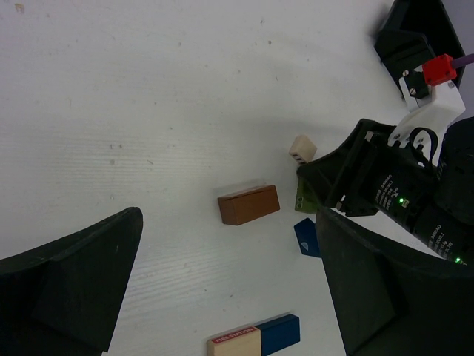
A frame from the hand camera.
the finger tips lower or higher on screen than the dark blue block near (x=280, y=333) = higher
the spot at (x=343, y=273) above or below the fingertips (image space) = below
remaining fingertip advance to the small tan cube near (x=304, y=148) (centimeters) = 20.2
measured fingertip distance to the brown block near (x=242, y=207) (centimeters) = 14.9
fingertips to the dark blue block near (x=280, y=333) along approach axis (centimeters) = 0.8
